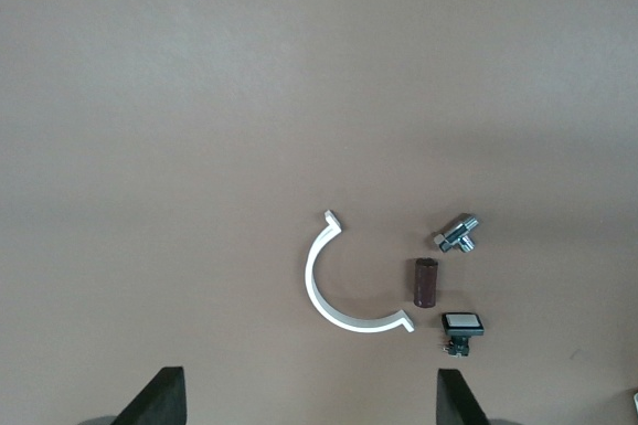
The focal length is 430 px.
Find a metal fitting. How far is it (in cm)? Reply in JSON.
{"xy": [458, 237], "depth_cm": 54.4}
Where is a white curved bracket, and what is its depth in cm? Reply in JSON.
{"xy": [399, 319], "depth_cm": 58.3}
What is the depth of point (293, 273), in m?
0.586
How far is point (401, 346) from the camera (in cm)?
61.6
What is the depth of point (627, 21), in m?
0.480
